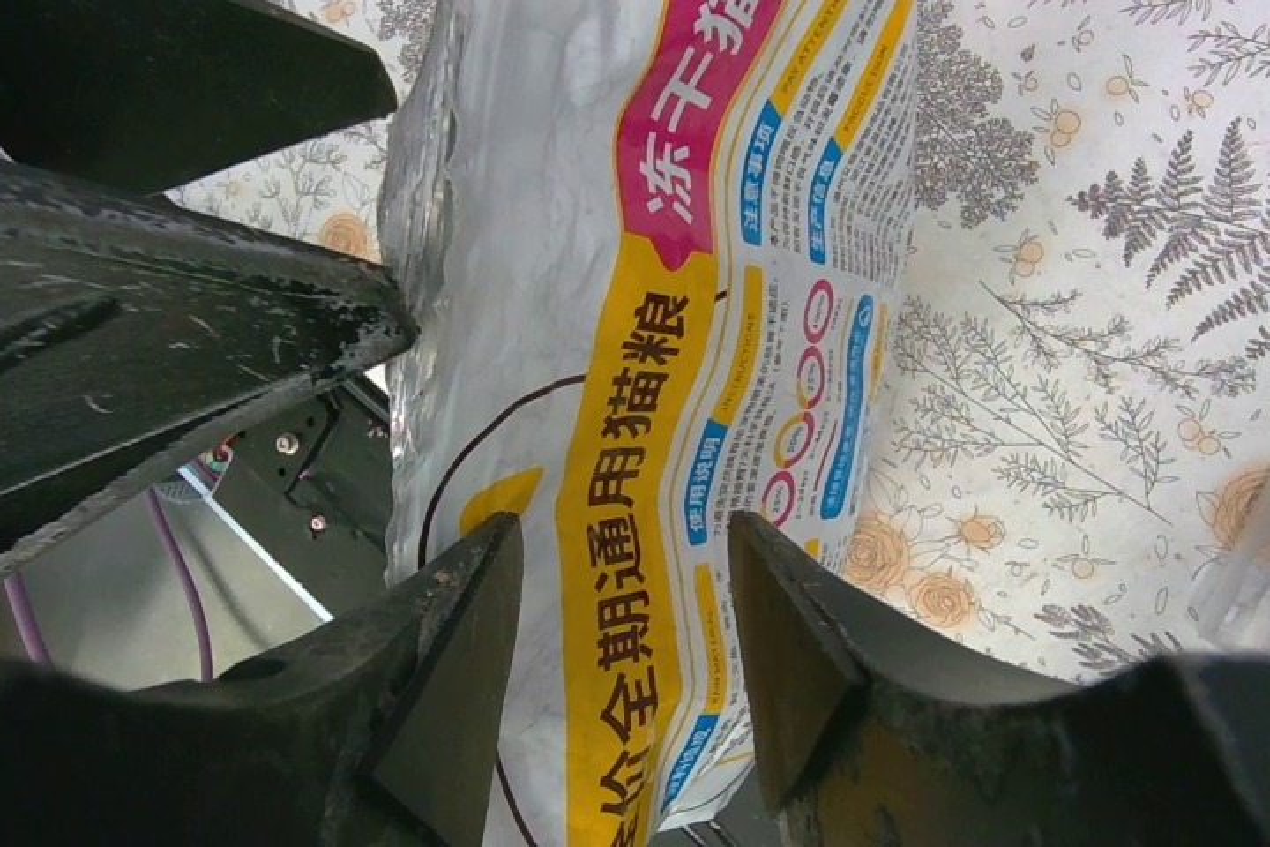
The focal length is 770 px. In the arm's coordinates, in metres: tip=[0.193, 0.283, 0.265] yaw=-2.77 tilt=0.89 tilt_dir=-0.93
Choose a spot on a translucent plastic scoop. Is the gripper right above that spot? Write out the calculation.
Translucent plastic scoop: at (1251, 590)
Going straight down, the gripper lands at: (670, 504)
Error right in the picture ≈ 0.201 m
Error up in the picture ≈ -0.061 m
Picture right, in the arm's axes = (cos(yaw), sin(yaw)) = (cos(-2.77), sin(-2.77)) = (-0.932, -0.363)
Picture up, in the arm's axes = (-sin(yaw), cos(yaw)) = (0.363, -0.932)
Move = error right · picture right + error up · picture up = 0.201 · (-0.932, -0.363) + (-0.061) · (0.363, -0.932) = (-0.209, -0.016) m
New position = tip + move = (0.193, 0.283) + (-0.209, -0.016) = (-0.016, 0.267) m
Distance to move = √((-0.209)² + (-0.016)²) = 0.210 m
Lined up (within 0.02 m)? 0.210 ≥ 0.02, so no
